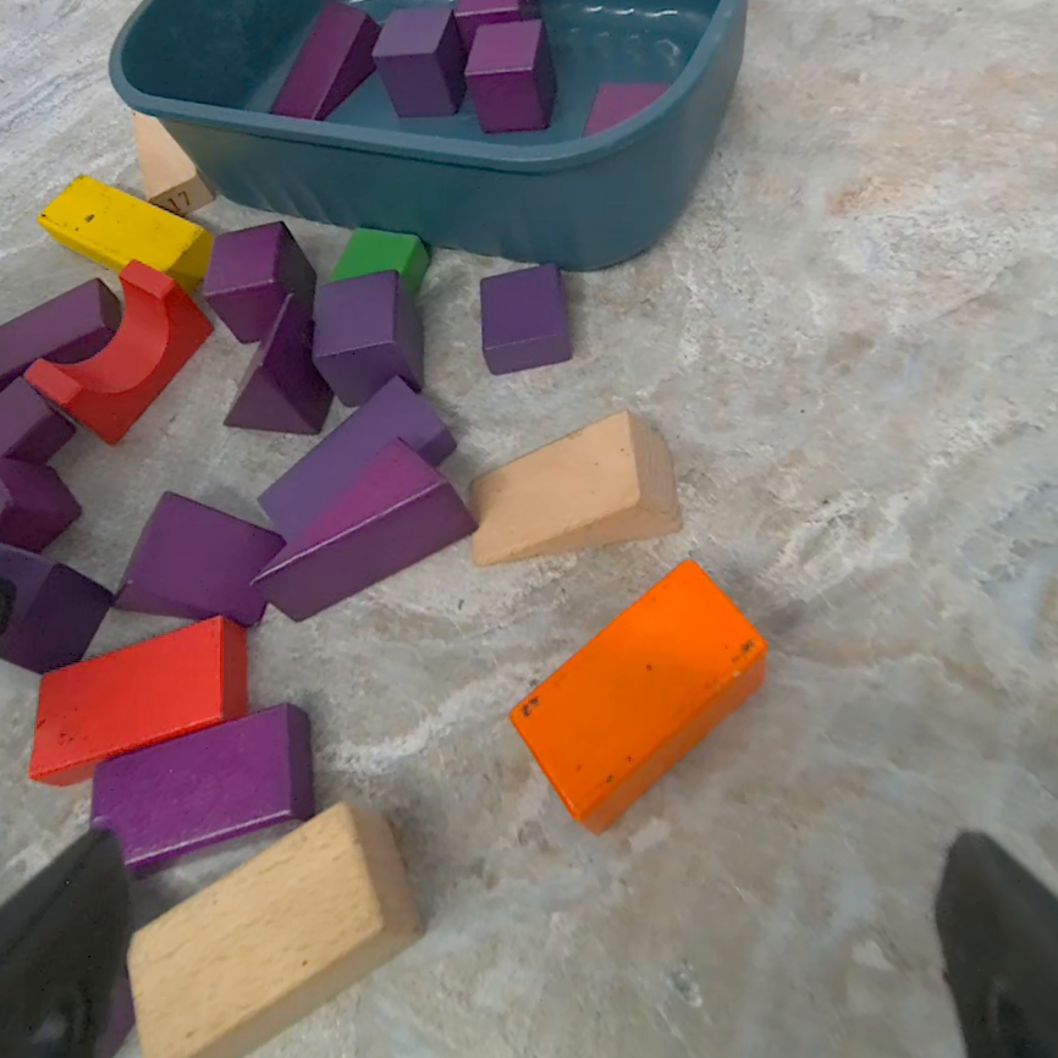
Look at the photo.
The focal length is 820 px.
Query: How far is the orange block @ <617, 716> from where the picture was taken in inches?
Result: 8.7
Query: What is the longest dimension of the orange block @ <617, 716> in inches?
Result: 2.6
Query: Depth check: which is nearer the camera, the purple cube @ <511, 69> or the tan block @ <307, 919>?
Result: tan block
